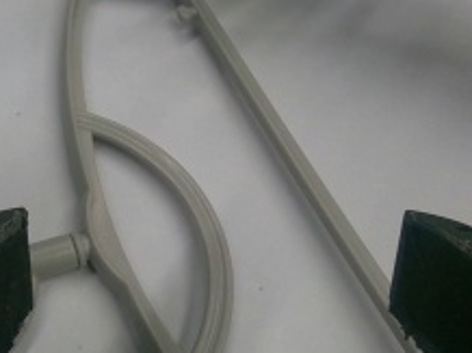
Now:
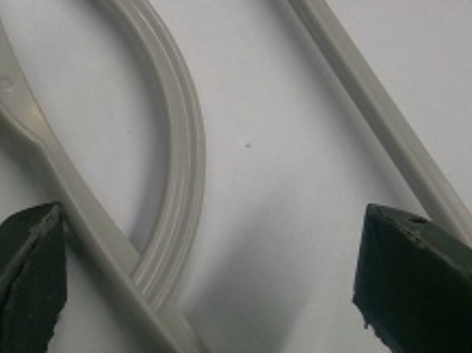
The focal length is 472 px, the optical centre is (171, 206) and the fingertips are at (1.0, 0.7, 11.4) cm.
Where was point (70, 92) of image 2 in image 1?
[144, 245]
